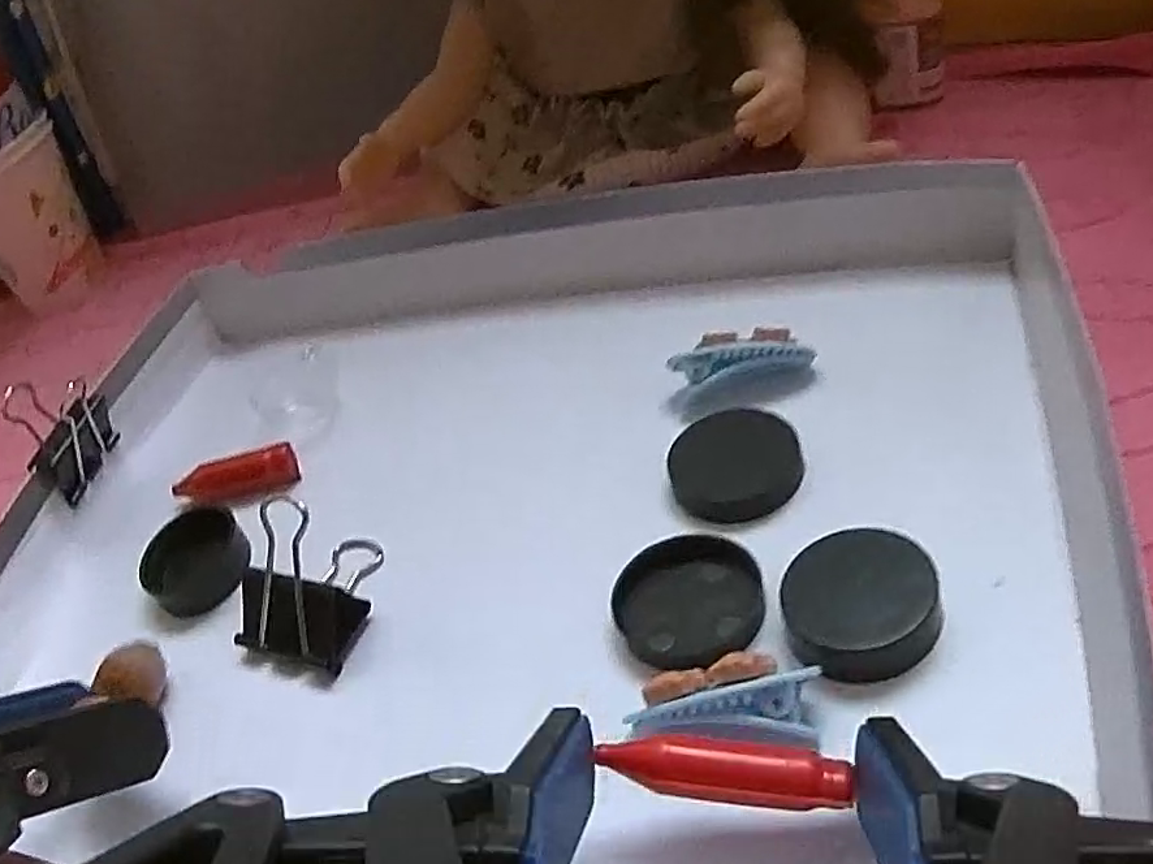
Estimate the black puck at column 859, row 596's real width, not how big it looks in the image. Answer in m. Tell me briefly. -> Roughly 0.032 meters.
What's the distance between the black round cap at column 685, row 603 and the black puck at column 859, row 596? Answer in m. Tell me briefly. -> About 0.039 meters apart.
